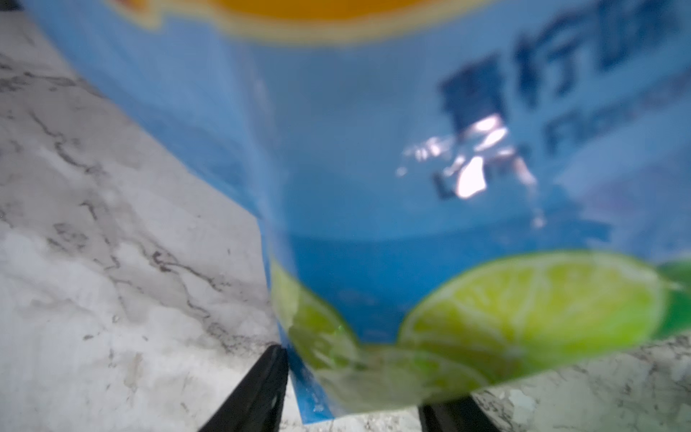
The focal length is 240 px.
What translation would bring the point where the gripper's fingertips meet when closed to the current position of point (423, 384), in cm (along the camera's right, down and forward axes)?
(3.2, 1.6, 0.9)

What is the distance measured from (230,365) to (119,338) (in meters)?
0.047

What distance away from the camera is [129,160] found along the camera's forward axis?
0.096m

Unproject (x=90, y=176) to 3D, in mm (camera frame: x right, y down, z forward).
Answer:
(-102, -16, 96)

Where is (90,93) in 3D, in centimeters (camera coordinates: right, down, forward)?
(-10.0, -4.6, 9.3)

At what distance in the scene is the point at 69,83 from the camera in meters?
0.093

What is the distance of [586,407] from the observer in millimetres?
114

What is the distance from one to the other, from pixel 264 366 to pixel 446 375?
7.7cm

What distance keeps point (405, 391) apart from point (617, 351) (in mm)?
102

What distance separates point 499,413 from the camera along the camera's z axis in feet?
0.368

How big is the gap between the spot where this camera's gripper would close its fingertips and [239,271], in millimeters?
55

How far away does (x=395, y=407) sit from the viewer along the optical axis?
4.20 inches

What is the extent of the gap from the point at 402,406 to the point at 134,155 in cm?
14.9

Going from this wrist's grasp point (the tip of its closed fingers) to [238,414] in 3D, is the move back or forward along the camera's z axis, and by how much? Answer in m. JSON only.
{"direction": "back", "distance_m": 0.033}

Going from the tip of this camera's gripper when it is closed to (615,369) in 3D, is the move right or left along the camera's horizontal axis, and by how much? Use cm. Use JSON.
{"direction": "right", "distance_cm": 12.5}

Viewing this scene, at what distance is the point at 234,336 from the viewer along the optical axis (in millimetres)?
104

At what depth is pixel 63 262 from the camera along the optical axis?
98 millimetres

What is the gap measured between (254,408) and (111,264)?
0.274 feet

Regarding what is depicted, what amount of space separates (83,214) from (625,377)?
0.813 ft

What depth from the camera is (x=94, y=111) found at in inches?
3.69

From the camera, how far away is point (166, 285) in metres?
0.101

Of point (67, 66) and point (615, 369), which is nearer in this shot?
point (67, 66)

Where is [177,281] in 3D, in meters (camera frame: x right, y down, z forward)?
(-0.071, 0.024, 0.101)
